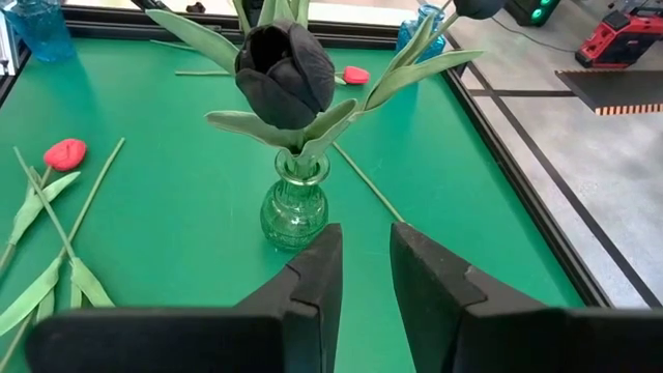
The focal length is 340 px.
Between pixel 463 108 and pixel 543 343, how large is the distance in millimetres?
649

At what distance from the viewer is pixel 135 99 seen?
50.6 cm

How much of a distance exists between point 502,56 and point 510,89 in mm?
473

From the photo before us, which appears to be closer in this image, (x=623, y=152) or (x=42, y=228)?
(x=42, y=228)

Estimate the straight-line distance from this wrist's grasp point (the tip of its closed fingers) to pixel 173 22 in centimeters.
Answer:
16.7

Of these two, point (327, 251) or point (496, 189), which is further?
point (496, 189)

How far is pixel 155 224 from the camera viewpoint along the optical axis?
38.9cm

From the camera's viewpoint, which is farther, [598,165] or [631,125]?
[631,125]

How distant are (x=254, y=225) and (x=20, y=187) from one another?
272 mm

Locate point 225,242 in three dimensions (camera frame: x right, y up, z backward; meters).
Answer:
(-0.121, -0.068, -0.389)

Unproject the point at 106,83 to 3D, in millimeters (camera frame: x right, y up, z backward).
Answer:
(-346, 155, -517)

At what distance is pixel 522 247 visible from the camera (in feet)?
1.502

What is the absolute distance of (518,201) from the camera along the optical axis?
0.509 meters

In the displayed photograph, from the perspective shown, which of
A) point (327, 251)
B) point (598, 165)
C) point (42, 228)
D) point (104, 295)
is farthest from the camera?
point (598, 165)

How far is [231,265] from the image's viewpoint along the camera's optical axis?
0.374 meters

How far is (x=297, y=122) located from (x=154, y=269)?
0.308m

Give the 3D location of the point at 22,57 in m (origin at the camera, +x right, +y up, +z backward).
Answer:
(-0.468, 0.192, -0.509)

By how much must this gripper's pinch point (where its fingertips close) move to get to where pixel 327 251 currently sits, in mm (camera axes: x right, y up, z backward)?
(-11, 2, 25)

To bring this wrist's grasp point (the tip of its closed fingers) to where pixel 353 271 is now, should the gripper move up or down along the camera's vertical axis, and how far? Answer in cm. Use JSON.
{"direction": "down", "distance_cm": 8.4}

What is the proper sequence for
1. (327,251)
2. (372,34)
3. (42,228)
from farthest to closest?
(372,34) > (42,228) > (327,251)

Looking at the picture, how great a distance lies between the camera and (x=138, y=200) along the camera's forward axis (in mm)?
404

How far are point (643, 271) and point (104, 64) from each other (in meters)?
2.191

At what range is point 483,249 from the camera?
0.445 metres

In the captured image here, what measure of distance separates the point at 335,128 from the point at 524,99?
8.585ft

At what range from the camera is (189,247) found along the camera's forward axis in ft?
1.242

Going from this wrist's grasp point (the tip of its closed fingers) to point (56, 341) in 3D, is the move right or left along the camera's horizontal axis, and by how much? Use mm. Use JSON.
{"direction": "left", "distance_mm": 38}

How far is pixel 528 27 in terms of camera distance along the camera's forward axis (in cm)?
316.1
